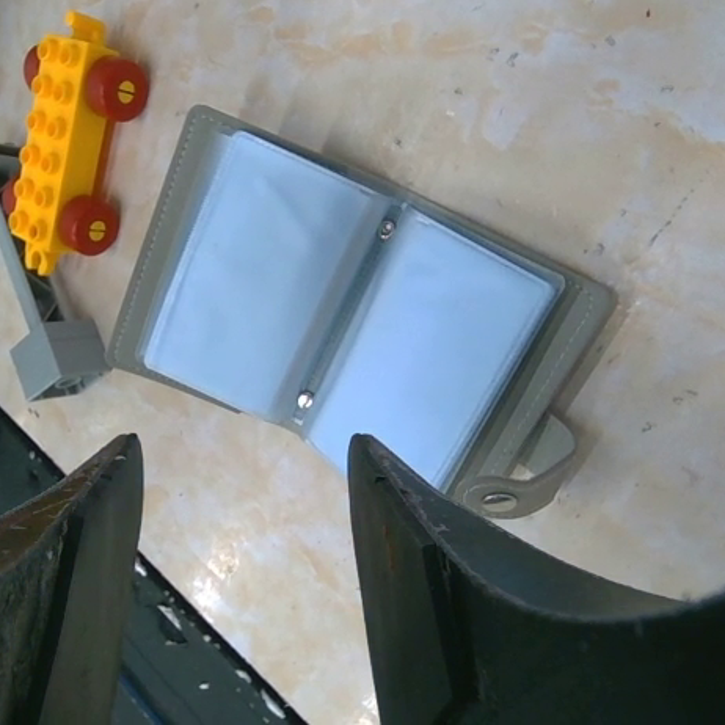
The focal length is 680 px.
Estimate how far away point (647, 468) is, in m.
0.20
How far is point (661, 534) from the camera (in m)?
0.20
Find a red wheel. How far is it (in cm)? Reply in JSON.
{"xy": [118, 80], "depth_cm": 29.9}
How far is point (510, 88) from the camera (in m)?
0.22
